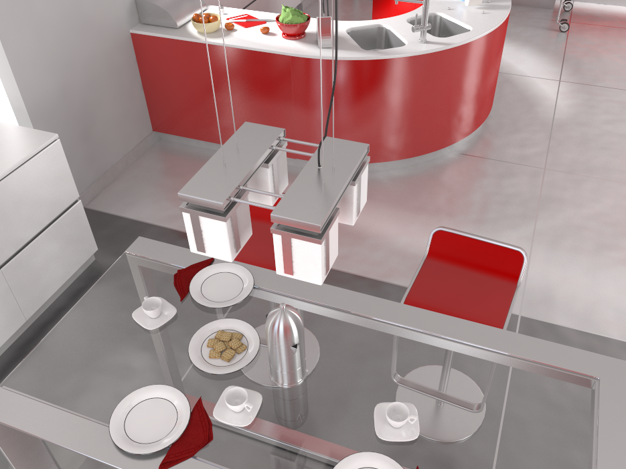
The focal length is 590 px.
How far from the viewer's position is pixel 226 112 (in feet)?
13.9

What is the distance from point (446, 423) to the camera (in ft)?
5.19

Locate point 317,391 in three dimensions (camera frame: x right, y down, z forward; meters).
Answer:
(0.01, 0.44, 1.67)

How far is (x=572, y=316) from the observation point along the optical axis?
3168 millimetres

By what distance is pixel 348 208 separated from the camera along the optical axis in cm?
130

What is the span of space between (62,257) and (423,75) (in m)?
2.45

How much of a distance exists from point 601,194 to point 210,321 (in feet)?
10.4

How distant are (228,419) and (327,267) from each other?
0.65 metres

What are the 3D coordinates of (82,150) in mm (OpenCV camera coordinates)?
(-1516, -549, 3932)

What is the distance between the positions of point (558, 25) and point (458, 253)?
4942mm

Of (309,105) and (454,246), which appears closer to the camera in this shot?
(454,246)

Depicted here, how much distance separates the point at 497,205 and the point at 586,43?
303 cm

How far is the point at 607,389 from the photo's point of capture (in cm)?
165

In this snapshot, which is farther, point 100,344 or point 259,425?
point 100,344

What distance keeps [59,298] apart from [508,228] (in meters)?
2.73

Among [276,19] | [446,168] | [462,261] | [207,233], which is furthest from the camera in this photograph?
[446,168]

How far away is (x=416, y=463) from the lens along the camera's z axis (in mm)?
1495

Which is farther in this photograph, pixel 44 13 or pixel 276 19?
pixel 276 19

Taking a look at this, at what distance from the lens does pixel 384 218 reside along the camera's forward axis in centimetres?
386

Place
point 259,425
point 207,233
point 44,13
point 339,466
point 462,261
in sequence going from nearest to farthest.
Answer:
point 207,233 < point 339,466 < point 259,425 < point 462,261 < point 44,13

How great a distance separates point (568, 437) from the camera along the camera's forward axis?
1536 millimetres

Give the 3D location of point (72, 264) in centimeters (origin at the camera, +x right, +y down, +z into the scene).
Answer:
(-135, 17, 337)

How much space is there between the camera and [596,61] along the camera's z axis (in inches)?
221
